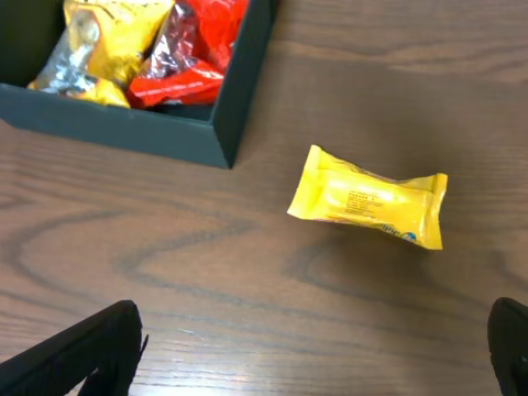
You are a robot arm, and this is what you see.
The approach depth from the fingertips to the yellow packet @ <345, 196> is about 200 mm.
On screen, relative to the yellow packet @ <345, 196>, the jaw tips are lower.
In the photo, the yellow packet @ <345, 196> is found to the right of the gripper.
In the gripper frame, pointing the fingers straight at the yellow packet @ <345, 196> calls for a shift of 29 mm right and 52 mm down.
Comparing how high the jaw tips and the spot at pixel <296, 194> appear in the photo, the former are lower.
